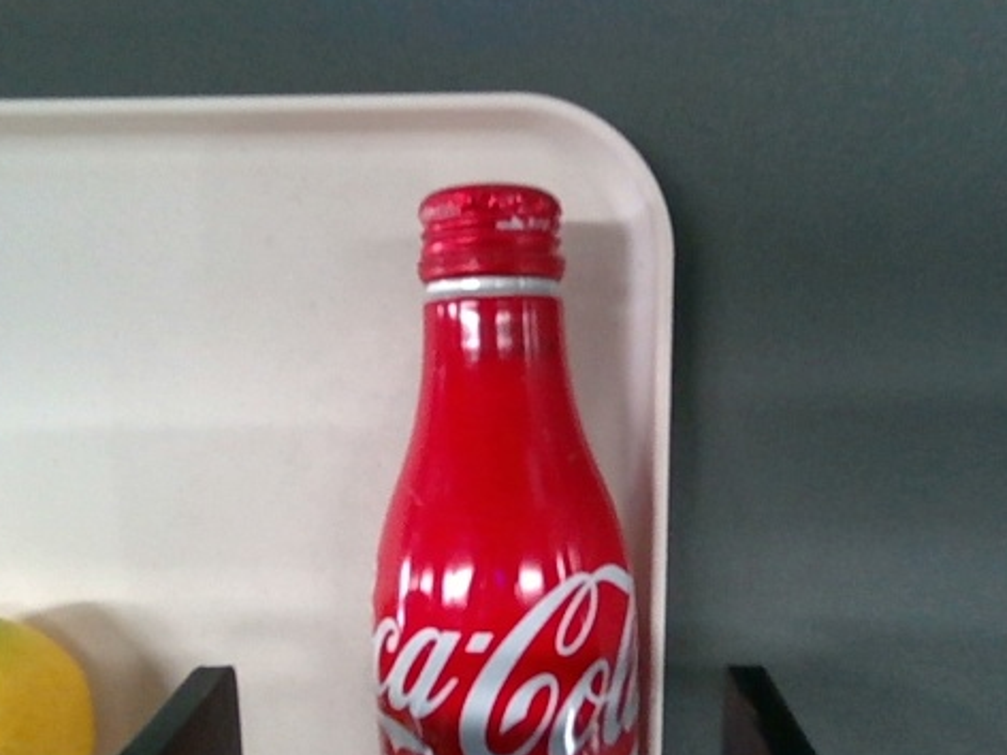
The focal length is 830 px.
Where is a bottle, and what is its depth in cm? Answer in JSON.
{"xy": [504, 591], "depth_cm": 14.2}
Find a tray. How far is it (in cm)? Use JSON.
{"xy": [154, 314], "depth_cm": 19.8}
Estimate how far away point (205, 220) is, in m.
0.20
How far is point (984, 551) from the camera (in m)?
0.19
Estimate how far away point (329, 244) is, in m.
0.20
